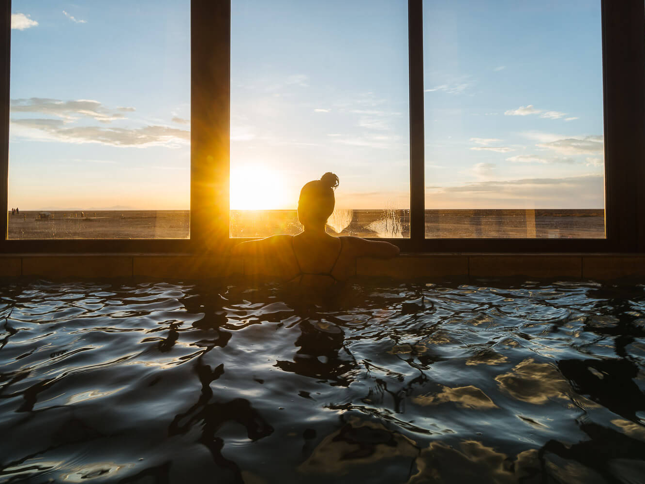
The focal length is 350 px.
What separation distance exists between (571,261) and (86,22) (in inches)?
241

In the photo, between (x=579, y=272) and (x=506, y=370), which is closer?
(x=506, y=370)

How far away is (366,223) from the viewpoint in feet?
13.8

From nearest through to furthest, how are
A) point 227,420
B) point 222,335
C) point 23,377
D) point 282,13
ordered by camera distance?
point 227,420 → point 23,377 → point 222,335 → point 282,13

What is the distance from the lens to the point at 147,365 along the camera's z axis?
151 cm

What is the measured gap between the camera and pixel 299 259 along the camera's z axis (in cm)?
260

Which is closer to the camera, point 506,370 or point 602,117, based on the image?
point 506,370

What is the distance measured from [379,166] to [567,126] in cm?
222

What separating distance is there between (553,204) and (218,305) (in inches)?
160

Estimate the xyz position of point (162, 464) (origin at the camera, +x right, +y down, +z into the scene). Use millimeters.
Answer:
(-404, 561, 863)

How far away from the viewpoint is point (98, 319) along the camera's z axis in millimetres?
2208

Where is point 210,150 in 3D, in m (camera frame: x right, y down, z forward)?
(-1.26, -1.03, 3.87)

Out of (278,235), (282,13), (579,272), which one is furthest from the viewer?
(282,13)

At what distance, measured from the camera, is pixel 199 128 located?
3.85 m

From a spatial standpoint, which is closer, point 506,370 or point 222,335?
point 506,370

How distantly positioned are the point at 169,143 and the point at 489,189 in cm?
388

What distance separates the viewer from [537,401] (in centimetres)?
124

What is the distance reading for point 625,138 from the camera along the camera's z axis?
12.8 feet

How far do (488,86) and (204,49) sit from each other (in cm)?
333

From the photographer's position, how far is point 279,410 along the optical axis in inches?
45.1

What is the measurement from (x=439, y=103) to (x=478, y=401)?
12.1 ft

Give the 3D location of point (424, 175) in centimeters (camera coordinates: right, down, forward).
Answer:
(115, -75, 398)

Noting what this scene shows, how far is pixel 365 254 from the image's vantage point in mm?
2731
